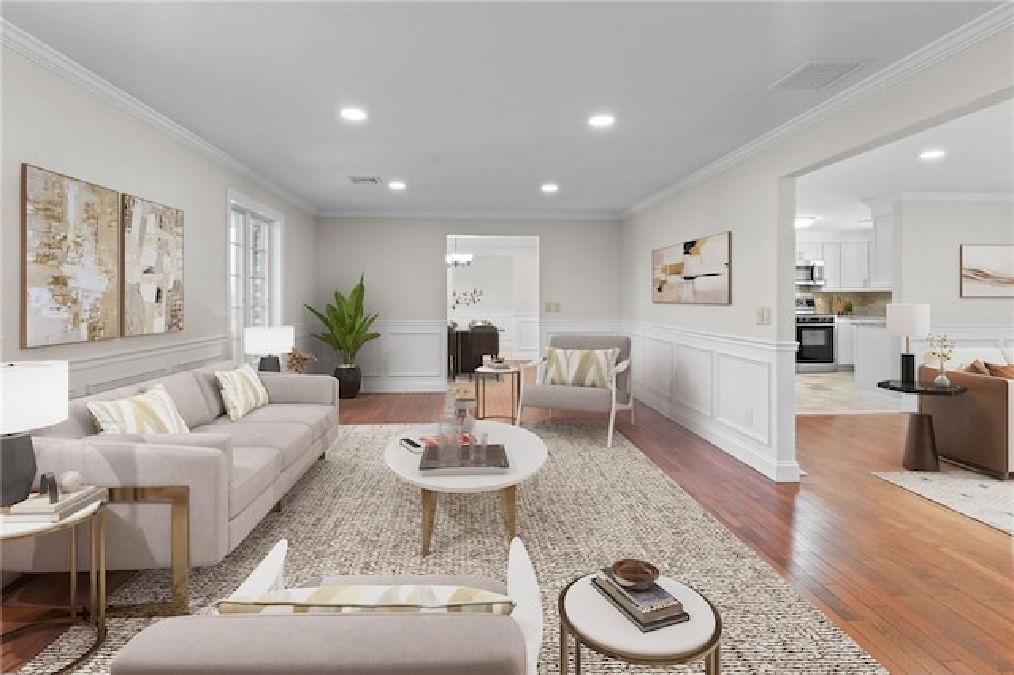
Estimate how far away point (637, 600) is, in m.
1.392
